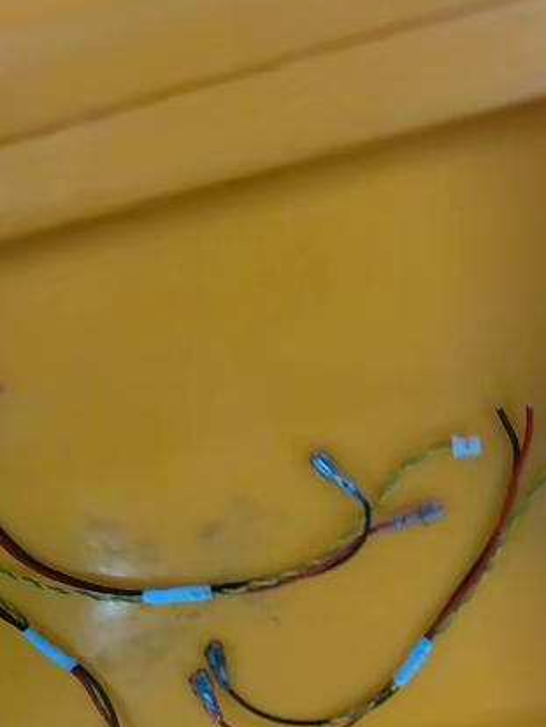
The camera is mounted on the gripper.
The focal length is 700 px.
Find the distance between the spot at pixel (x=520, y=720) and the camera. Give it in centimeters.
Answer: 26.5
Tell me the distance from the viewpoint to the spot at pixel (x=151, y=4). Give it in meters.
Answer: 0.166
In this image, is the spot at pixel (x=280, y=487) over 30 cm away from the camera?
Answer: nope
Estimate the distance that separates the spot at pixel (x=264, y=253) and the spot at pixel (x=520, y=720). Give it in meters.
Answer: 0.212
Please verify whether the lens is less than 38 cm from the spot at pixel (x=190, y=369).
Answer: yep
